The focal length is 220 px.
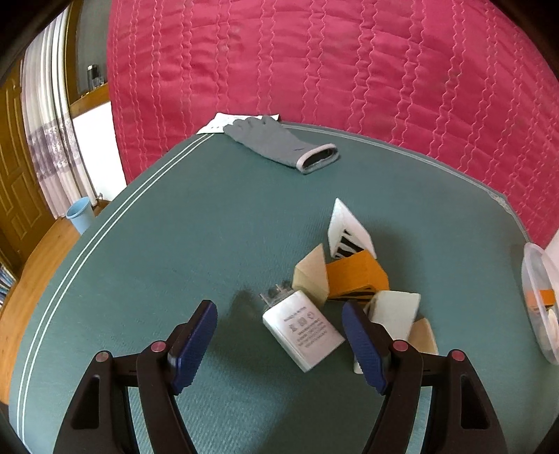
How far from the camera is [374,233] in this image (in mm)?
199

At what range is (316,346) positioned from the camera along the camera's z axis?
109mm

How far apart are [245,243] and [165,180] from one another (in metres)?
0.16

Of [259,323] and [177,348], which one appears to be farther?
[259,323]

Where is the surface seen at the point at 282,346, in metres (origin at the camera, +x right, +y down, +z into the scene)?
(0.001, 0.065, 0.128)

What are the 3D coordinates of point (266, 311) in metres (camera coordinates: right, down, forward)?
(-0.008, 0.038, 0.121)

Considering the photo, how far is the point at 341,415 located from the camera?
9.6 cm

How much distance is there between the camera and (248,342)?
128mm

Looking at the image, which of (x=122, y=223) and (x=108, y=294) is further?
(x=122, y=223)

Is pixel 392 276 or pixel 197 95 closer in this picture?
pixel 392 276

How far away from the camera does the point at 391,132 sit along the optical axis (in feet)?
1.22

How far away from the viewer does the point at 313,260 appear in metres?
0.14

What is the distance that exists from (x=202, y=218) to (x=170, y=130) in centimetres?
44.7

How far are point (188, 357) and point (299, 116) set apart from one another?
46.5cm

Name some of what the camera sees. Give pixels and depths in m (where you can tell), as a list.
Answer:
- white striped box (348, 234): 0.152 m
- blue bin (81, 213)
- red quilted cover (314, 70): 0.322 m
- grey glove (280, 143): 0.287 m
- white plug adapter (302, 330): 0.114 m
- orange box (356, 274): 0.139 m

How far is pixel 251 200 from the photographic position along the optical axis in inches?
8.74

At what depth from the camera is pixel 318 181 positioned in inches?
9.95

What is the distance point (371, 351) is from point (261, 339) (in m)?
0.08
